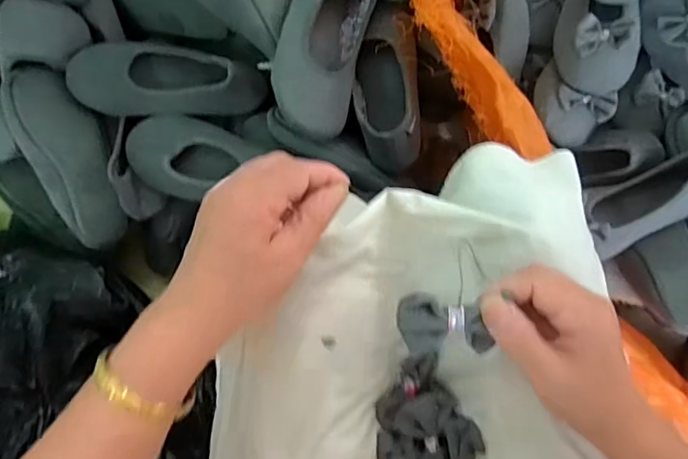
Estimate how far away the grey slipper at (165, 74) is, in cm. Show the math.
Opposite edges: (65, 79), (264, 79)
Real span parallel to the image plane ≈ 25.1 cm
Span in pixels = 264 - 65 = 199 px
Focal length ≈ 510 px
Distance = focal length * real span / span in pixels = 510 * 25.1 / 199 = 64.3 cm
